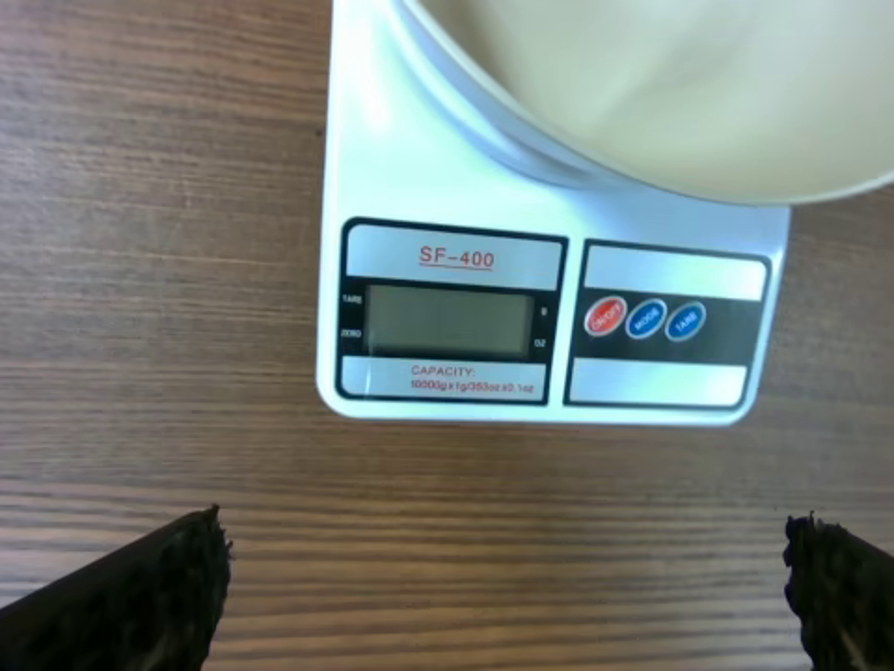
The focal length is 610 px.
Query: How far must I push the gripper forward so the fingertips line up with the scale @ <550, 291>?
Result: ~10.8cm
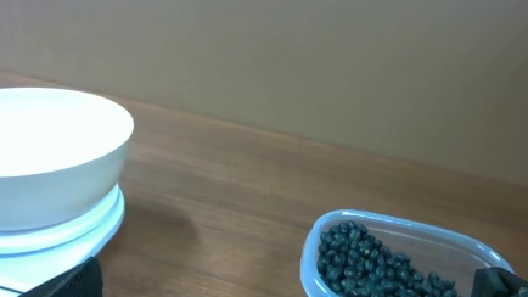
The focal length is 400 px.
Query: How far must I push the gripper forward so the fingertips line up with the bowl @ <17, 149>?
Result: ~26.5cm
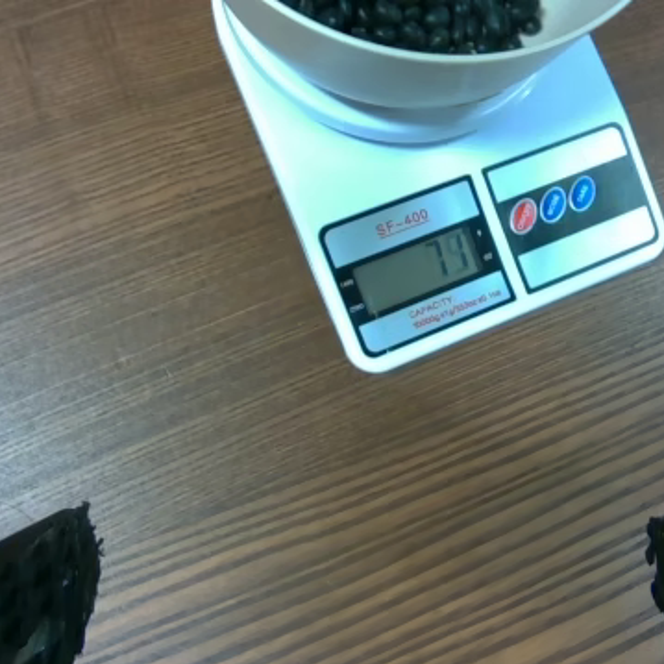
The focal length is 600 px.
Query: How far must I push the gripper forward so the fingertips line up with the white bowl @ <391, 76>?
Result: ~12.1cm
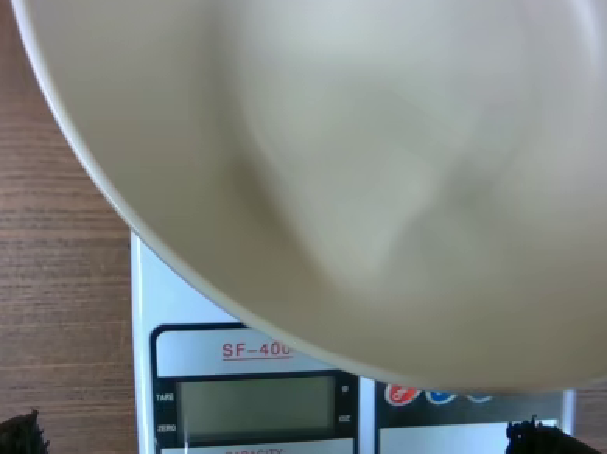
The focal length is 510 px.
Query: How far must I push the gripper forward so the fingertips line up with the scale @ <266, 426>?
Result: ~5.7cm
